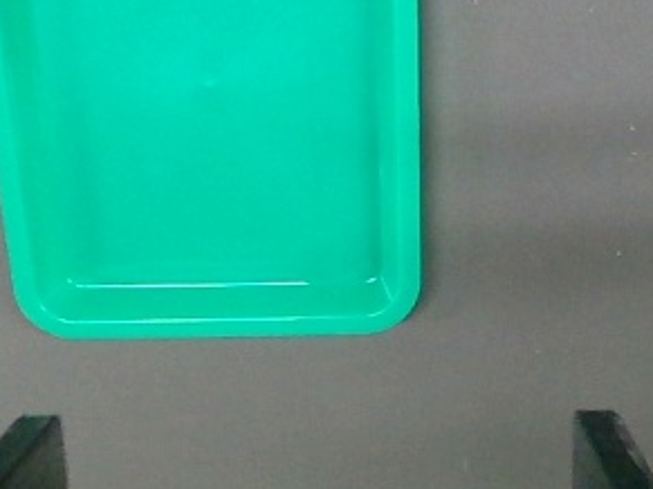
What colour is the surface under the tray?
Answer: Brownish grey
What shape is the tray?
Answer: The tray looks rectangular with rounded corners.
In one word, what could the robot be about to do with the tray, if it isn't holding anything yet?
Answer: Grasping
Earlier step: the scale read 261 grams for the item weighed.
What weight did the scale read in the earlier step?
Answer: The scale read 261 grams.
Give me the depth of the surface at (149, 23). Measure in centimetres. Leave out the unit.
Answer: 53.7
how much behind the green tray at (203, 66) is the surface at (407, 404)
Measure in centimetres. Leave out the unit.
Answer: 8.5
